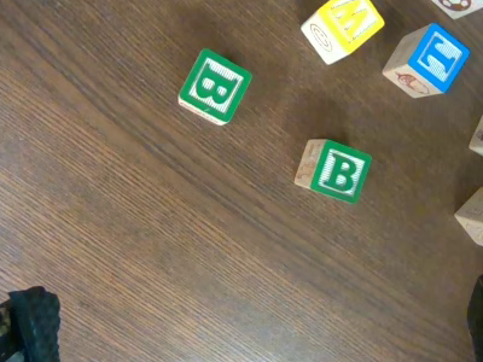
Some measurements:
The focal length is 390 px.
<question>Pick right or left: which way should the block at pixel <345, 22> move to be centred horizontally in this photo?
A: left
B: right</question>
<answer>A</answer>
<question>Is the block at pixel <345, 22> narrower than 7 cm or not?
A: Yes
B: No</question>
<answer>A</answer>
